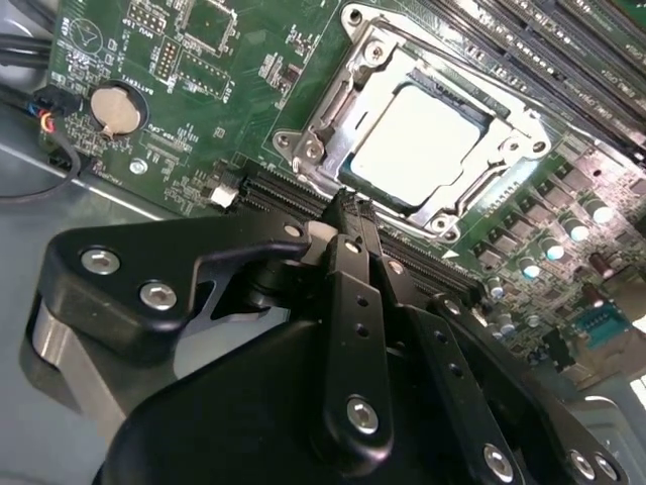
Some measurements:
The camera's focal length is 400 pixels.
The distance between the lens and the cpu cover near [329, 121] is 0.16 m.
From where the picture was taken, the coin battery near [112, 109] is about 0.16 m away.
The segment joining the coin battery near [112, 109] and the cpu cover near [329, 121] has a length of 0.09 m.
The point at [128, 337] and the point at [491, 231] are 0.18 m apart.
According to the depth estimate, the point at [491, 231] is 0.20 m from the camera.
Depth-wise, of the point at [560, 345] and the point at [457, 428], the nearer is the point at [457, 428].
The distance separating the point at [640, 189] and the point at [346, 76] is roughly 0.14 m.
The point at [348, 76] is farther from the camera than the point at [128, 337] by 0.09 m.
